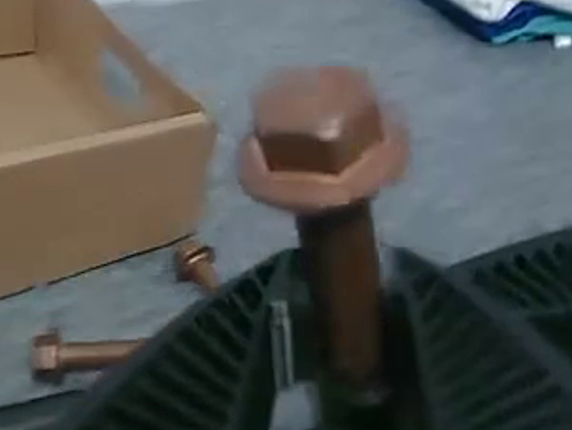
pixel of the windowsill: Not in frame.
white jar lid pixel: No white jar lid visible.
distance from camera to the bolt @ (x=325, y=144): 0.098 m.
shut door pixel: Not found.
